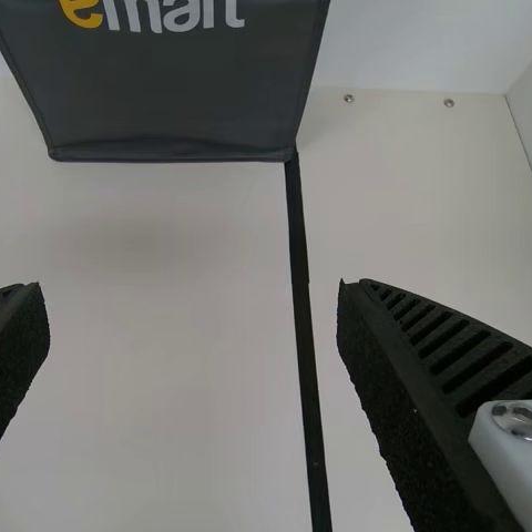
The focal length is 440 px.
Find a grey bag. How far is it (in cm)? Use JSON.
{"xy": [167, 100], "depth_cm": 43.9}
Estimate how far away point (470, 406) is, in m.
0.072
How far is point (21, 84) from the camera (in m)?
0.429
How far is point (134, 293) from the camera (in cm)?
45.8
